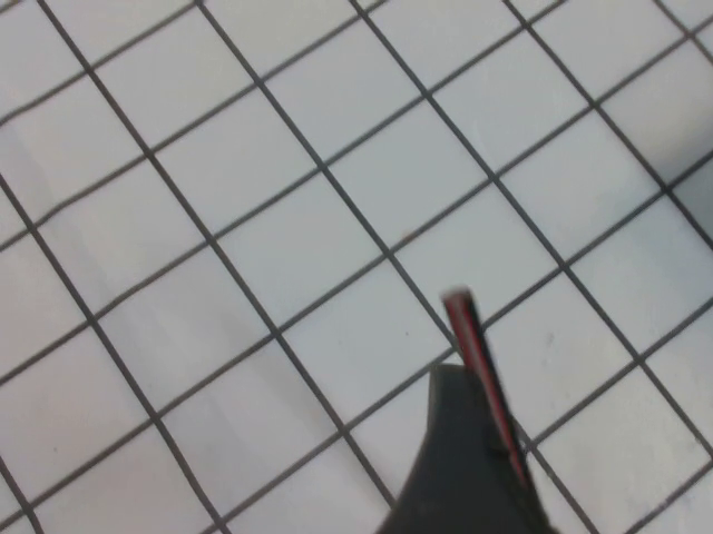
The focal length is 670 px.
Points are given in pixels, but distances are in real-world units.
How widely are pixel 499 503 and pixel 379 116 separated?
0.631 feet

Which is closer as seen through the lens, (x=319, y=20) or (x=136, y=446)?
(x=136, y=446)

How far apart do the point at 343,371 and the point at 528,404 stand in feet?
0.21

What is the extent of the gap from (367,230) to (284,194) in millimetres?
32

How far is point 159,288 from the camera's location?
0.23 meters

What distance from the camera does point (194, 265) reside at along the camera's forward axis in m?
0.23

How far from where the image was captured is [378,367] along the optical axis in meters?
0.23

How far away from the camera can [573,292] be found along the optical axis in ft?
0.77

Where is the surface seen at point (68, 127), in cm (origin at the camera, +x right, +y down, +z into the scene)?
(-10.1, -5.4, 24.5)

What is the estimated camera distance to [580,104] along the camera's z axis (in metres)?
0.25

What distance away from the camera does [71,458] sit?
0.22 m

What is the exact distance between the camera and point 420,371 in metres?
0.23

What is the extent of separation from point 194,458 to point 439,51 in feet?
0.56

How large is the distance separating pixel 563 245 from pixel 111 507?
0.17 meters

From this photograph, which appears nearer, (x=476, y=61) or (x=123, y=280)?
(x=123, y=280)

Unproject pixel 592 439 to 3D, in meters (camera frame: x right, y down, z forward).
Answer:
(0.080, 0.054, 0.224)

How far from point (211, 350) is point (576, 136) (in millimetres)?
152

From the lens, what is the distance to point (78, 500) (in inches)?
8.52

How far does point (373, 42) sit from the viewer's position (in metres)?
0.26

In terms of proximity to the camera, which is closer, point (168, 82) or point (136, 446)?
point (136, 446)

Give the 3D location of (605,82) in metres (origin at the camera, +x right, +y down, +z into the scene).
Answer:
(0.095, -0.072, 0.253)
